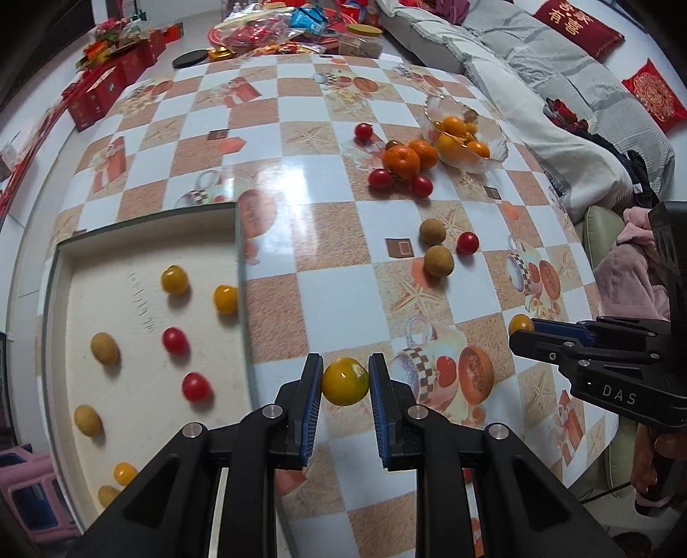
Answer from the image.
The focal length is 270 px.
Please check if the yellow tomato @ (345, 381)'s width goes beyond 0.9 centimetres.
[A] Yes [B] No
[A] Yes

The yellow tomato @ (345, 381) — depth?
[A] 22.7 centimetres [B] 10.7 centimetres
[B] 10.7 centimetres

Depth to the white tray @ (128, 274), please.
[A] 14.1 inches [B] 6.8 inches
[B] 6.8 inches

